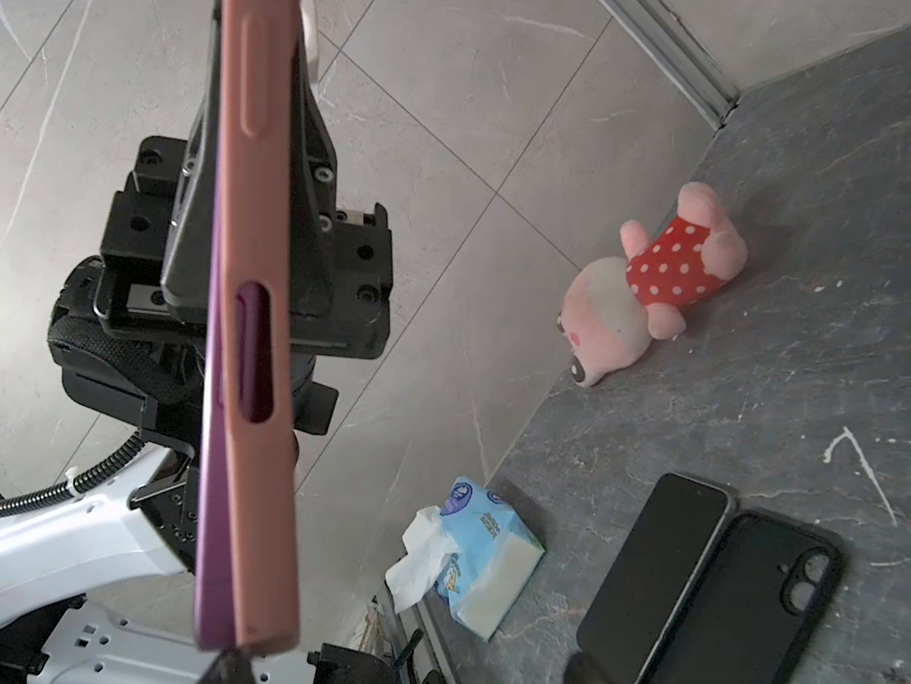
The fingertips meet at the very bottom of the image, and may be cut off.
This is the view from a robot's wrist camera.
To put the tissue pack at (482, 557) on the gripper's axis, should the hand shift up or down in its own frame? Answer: down
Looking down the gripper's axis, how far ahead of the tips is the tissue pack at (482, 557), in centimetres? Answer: 32.1cm
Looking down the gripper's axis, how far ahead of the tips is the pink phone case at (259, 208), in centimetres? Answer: 2.6cm
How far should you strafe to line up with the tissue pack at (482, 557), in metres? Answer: 0.062m to the right
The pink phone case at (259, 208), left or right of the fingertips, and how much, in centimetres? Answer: 2.5cm to the left
